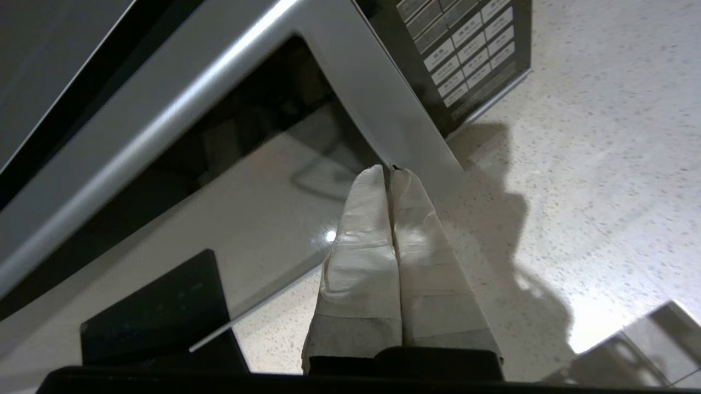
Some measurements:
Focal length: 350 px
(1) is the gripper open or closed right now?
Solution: it looks closed, with the two fingers together.
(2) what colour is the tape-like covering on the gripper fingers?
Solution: off-white
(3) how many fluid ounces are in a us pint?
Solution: 16 fluid ounces
(4) What's the distance to point <509, 331> from the camera position? [mm] Answer in JSON.
Solution: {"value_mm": 311}
(5) how far is it the keypad near <465, 43> to point <601, 236>
[mm] Answer in JSON.
Solution: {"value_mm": 200}
(6) Please report the distance between the lens and the keypad near <465, 43>. [mm] Answer in JSON.
Solution: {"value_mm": 234}
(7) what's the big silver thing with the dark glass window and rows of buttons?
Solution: a microwave
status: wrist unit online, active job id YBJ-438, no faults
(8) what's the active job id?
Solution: YBJ-438
(9) Check whether the distance from the camera to point <601, 236> exceeds 100 millimetres. Answer in JSON.
Solution: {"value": true}
